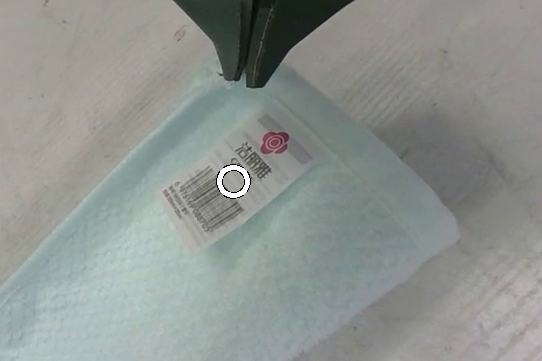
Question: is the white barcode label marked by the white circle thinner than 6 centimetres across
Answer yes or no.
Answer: yes

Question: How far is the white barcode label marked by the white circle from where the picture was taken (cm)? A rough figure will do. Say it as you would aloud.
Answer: sixteen centimetres

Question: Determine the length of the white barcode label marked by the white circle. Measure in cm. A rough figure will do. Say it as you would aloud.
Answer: five centimetres

